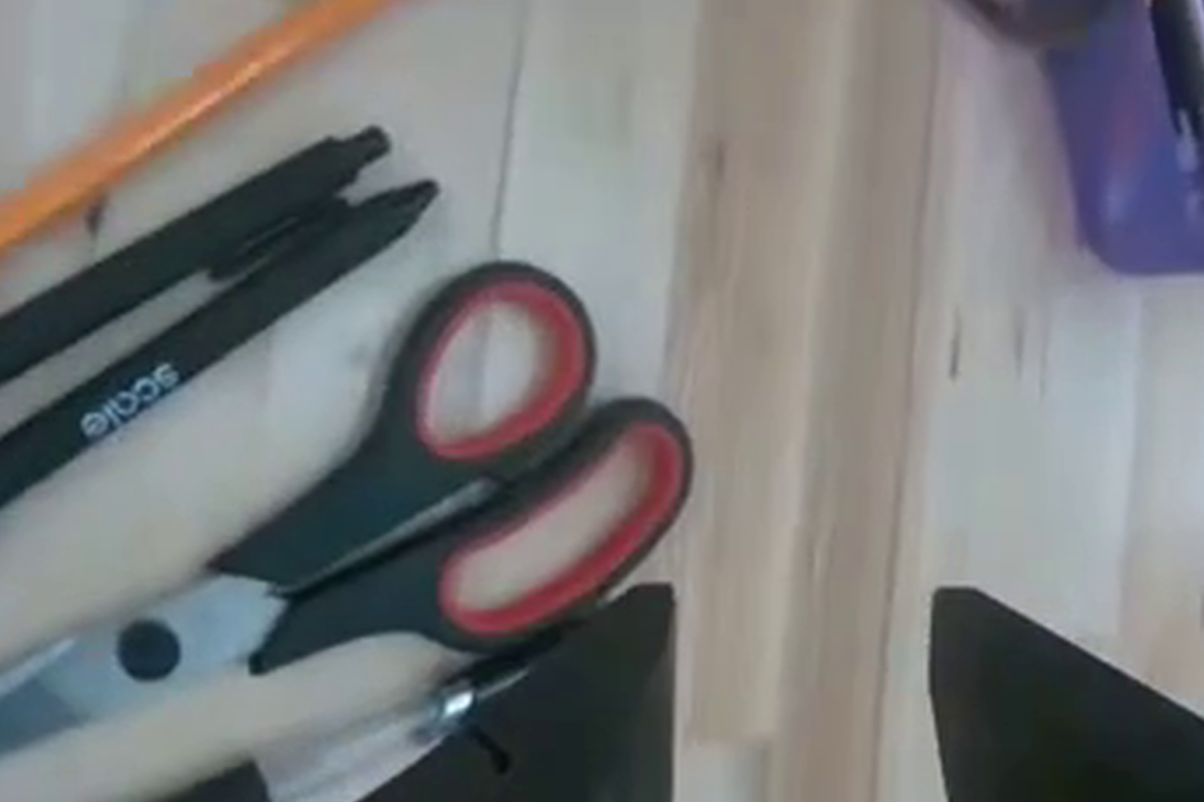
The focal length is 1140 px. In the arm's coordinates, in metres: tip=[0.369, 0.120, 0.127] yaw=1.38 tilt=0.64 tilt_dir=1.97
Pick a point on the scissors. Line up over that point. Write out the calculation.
Scissors: at (341, 572)
Going straight down, the gripper lands at: (396, 512)
Error right in the image: about -0.010 m
Error up in the image: about -0.012 m
Image right, in the arm's axes = (cos(yaw), sin(yaw)) = (cos(1.38), sin(1.38)) = (0.190, 0.982)
Image up, in the arm's axes = (-sin(yaw), cos(yaw)) = (-0.982, 0.190)
Move = error right * image right + error up * image up = -0.010 * (0.190, 0.982) + (-0.012) * (-0.982, 0.190) = (0.010, -0.012) m
Goal = tip + move = (0.369, 0.120) + (0.010, -0.012) = (0.379, 0.108) m
Distance to move = sqrt(0.010^2 + (-0.012)^2) = 0.016 m
Lined up before the move (within 0.02 m)? 0.016 < 0.02, so yes
